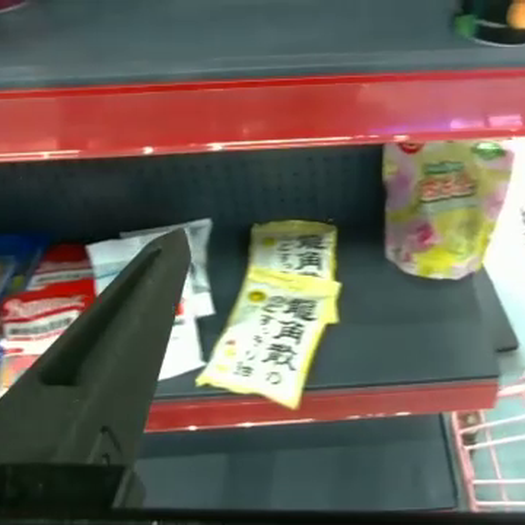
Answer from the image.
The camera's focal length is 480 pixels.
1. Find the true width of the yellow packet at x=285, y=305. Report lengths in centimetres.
12.3 cm, roughly.
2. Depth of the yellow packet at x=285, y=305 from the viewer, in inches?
25.7 in from the camera.
